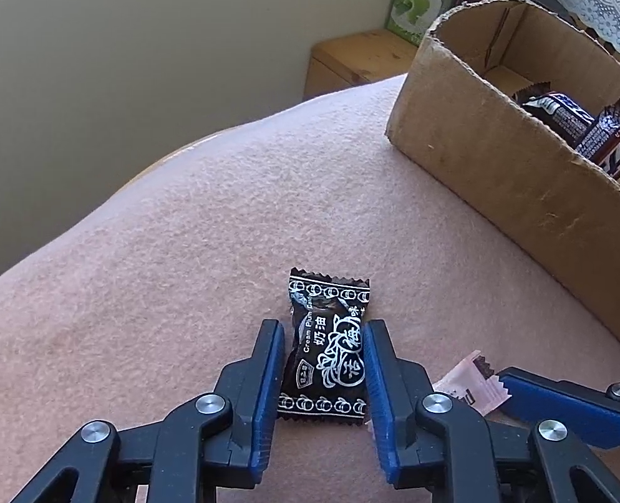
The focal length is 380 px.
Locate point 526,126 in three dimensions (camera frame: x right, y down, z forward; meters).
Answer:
(0.074, -0.042, 0.111)

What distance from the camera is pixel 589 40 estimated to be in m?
0.185

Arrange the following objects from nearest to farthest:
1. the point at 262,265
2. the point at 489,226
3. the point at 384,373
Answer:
the point at 384,373 < the point at 262,265 < the point at 489,226

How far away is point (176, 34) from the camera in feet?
1.524

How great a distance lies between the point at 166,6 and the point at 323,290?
0.489 meters

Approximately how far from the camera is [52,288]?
0.403ft

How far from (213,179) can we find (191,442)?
11.1 cm

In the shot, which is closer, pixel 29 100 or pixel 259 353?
pixel 259 353

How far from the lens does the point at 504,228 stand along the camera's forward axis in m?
0.157

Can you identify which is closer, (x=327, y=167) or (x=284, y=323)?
(x=284, y=323)

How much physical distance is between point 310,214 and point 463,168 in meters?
0.068

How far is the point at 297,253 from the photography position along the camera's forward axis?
0.468 ft

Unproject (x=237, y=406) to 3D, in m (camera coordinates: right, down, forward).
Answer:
(-0.017, 0.035, 0.082)

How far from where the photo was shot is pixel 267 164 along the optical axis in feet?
0.531

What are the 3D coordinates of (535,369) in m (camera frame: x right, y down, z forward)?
(0.090, 0.049, 0.130)

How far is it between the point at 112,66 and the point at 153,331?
0.469 meters

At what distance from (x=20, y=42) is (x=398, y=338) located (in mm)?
495

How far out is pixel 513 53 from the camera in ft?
0.758

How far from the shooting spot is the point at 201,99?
0.598 m

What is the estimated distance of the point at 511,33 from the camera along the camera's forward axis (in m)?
0.216

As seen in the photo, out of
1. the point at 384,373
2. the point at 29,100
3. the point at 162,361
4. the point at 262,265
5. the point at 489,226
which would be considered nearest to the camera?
the point at 384,373

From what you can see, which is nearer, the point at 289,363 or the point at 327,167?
the point at 289,363

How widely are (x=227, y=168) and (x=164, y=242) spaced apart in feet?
0.141
